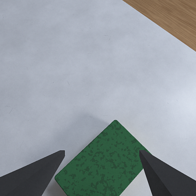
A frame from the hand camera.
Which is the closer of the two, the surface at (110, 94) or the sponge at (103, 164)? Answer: the sponge at (103, 164)
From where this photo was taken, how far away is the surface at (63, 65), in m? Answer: about 0.323 m
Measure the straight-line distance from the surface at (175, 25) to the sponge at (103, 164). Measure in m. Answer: about 1.281 m
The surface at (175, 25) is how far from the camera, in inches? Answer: about 47.4 in
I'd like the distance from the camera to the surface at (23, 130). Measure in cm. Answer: about 27.6 cm
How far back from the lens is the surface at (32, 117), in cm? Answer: about 28.4 cm
